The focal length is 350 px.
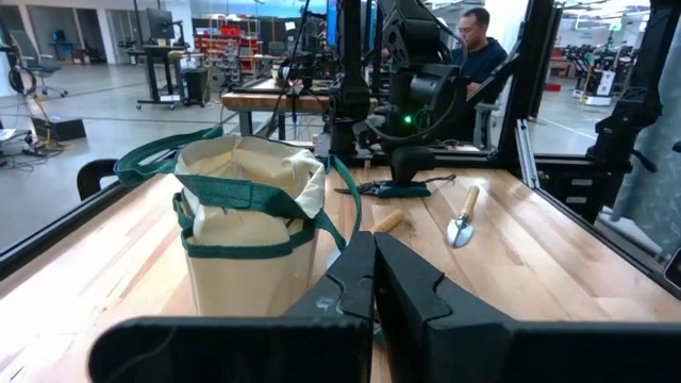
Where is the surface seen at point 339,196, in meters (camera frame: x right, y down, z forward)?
(-0.006, 0.003, 0.611)

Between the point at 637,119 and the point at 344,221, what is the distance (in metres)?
0.60

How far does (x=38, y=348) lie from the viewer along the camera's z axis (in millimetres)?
300

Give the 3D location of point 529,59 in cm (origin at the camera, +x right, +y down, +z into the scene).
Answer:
(36.7, -26.8, 67.3)

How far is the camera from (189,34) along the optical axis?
3936mm

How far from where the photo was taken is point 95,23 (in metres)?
4.25

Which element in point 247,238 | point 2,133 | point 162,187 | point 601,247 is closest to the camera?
point 247,238

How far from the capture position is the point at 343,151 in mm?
750

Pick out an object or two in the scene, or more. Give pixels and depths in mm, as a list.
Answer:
- bag (250, 228): 244 mm

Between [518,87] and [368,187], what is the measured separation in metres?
0.38

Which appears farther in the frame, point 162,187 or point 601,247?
point 162,187

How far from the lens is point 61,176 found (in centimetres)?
244.8

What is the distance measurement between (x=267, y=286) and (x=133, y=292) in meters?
0.21

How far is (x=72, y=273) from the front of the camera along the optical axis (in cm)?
39.2

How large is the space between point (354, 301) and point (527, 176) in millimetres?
718

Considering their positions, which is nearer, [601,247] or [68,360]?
[68,360]

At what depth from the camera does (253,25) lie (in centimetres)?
382.6

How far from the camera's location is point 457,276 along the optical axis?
416mm
